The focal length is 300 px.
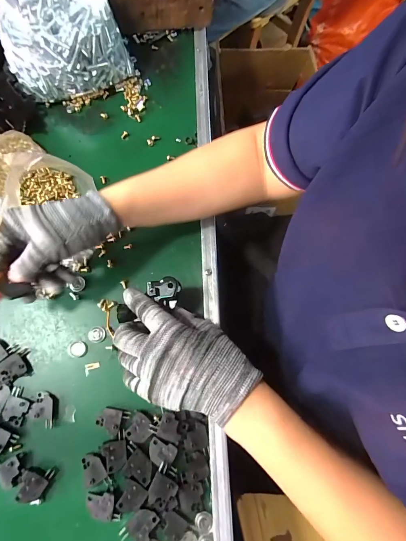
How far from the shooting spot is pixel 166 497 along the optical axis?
0.964 ft

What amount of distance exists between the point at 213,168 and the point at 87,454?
0.325 m

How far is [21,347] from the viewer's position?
1.063 feet

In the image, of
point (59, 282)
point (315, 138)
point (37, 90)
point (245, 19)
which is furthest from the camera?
point (245, 19)

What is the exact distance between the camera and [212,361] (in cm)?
25.8

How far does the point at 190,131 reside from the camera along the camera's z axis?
414 millimetres

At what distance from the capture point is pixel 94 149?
1.314ft

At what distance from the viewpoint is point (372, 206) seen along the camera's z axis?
211 millimetres

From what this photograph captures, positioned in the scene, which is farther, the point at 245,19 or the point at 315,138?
the point at 245,19

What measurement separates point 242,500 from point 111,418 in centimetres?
33.2

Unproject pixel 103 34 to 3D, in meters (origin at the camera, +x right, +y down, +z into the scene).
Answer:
(-0.130, -0.303, 0.358)

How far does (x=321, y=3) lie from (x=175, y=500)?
142.5cm

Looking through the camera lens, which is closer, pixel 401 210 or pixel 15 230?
pixel 401 210

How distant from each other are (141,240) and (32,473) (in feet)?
0.887

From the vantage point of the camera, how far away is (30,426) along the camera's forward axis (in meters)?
0.306

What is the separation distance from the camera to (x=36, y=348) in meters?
0.329

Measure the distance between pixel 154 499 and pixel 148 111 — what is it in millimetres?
474

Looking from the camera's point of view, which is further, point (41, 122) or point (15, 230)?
point (41, 122)

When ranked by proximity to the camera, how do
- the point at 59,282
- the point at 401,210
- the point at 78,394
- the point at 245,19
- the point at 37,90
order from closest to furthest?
the point at 401,210
the point at 59,282
the point at 78,394
the point at 37,90
the point at 245,19

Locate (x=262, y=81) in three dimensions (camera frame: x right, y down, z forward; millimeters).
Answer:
(143, -485, 762)

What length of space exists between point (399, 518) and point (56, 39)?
55.5 cm

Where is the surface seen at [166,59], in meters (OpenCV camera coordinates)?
(-0.061, -0.327, 0.446)

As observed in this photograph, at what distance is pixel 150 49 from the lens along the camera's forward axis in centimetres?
44.8
